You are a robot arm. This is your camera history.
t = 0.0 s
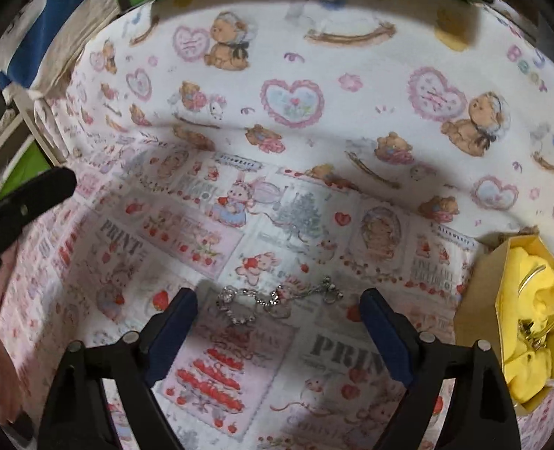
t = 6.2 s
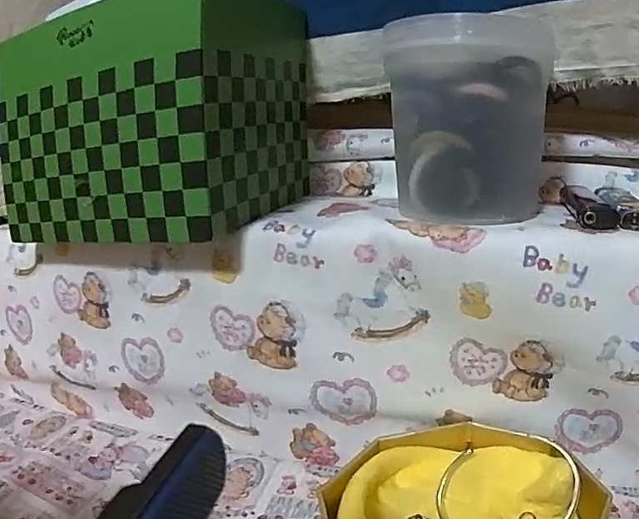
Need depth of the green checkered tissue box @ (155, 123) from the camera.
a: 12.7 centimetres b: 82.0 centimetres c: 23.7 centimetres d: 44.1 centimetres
c
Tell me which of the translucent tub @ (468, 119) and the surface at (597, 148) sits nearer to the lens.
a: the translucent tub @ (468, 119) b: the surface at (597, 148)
a
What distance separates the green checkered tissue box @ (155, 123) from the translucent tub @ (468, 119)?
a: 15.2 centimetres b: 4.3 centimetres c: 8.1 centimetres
a
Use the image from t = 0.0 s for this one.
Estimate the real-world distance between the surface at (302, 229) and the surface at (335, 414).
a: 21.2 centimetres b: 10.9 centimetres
b
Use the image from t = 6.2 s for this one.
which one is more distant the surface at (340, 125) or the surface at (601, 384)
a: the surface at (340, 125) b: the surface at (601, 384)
a
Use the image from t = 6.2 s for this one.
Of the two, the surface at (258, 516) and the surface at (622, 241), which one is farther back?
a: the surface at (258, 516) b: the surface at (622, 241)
a
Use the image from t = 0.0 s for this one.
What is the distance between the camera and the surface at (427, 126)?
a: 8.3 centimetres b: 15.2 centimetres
a
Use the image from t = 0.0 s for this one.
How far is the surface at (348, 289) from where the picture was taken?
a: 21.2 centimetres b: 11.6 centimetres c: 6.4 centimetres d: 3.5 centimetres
b
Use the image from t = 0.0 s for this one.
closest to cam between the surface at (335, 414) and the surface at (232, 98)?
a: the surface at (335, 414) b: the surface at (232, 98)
a
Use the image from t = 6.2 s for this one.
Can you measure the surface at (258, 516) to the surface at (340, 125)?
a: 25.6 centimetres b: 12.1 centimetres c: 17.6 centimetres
a
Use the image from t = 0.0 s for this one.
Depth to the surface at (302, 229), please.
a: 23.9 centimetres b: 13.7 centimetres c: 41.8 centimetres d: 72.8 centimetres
b
